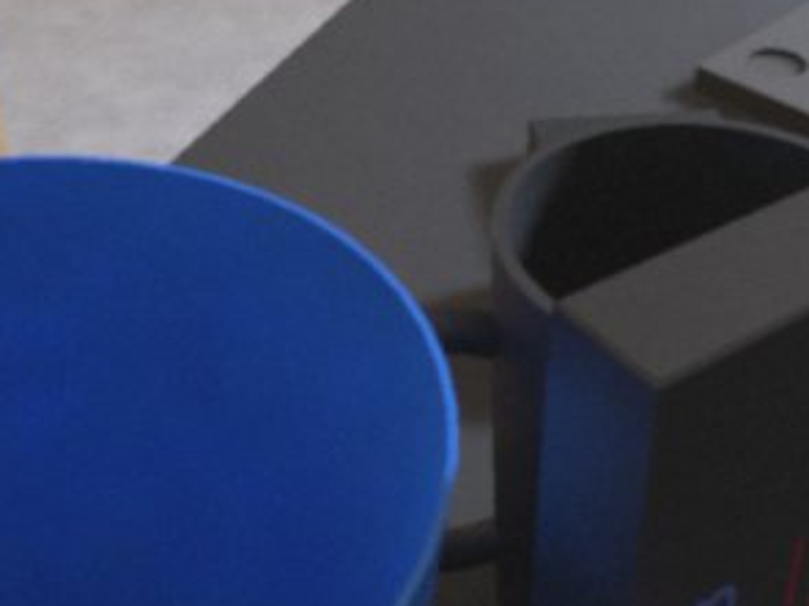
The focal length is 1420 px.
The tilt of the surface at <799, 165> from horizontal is 89°.
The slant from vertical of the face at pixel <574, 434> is 0°.
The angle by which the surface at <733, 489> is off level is 90°.
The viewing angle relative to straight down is 52°.
